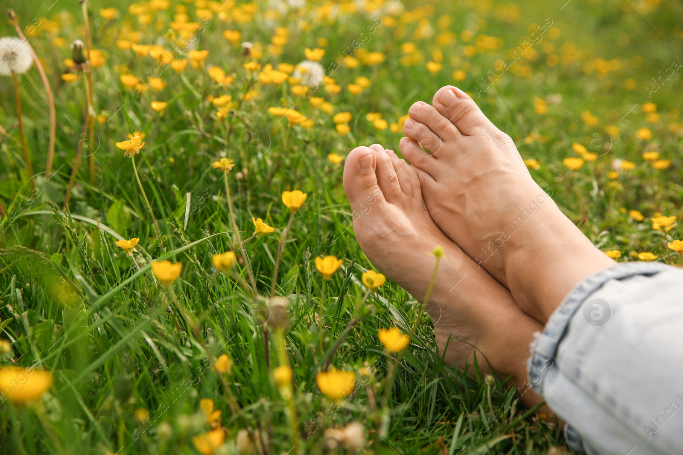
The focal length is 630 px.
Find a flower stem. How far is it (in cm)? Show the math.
Location: (46, 90)
Edge pixels: (11, 10), (49, 177)
Size in pixels = √((49 − 11)² + (177 − 10)²) = 171 px
Actual size ≈ 15.0 cm
Depth = focal length × actual size ÷ size in pixels = 630 × 15.0 ÷ 171 = 55.3 cm
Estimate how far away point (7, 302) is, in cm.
46.3
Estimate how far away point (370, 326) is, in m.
0.46
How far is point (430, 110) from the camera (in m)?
0.60
